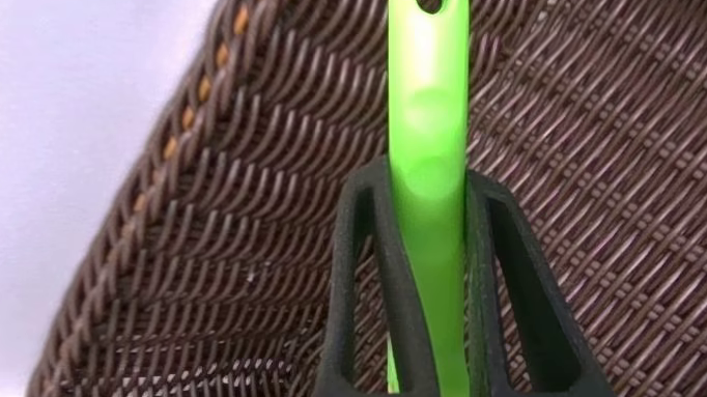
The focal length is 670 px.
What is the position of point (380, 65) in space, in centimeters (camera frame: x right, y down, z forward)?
(0.9, -4.1, 21.0)

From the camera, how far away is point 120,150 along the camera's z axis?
194 millimetres

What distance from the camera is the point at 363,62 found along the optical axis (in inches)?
8.08

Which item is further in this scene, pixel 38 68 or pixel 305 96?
pixel 305 96

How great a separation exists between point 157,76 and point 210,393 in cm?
13.6

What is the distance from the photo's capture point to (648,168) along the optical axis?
8.09 inches

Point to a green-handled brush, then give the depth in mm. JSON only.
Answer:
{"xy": [428, 178], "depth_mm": 128}

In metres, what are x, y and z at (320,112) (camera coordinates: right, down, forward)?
(-0.010, -0.026, 0.207)

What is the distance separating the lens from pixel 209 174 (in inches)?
7.85

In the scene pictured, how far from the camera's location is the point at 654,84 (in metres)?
0.206

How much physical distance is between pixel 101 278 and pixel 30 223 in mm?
26

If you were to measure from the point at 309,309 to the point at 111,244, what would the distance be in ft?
0.304

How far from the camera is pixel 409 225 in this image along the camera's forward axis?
0.131 meters

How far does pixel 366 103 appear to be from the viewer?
0.712 feet

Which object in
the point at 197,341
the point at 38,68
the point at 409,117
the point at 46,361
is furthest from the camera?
the point at 197,341

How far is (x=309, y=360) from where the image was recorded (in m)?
0.276

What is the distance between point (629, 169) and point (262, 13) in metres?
0.122

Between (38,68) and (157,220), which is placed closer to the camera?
(38,68)
